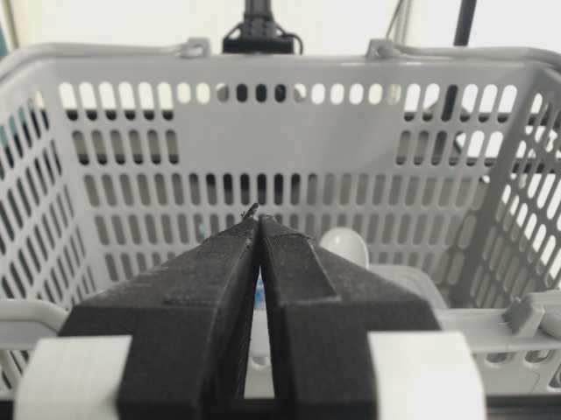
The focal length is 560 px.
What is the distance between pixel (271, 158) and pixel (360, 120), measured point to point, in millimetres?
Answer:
Best guess: 88 millimeters.
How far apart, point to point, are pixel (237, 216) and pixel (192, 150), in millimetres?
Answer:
Roughly 81 millimeters.
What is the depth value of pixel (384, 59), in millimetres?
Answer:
Estimated at 456 millimeters.
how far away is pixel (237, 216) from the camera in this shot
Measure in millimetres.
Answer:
The camera is 545 millimeters from pixel (237, 216).
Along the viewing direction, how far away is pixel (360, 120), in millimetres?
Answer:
It's about 497 millimeters away.
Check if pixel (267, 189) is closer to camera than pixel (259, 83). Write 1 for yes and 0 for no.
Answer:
0
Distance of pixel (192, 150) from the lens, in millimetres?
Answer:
Looks like 509 millimeters.
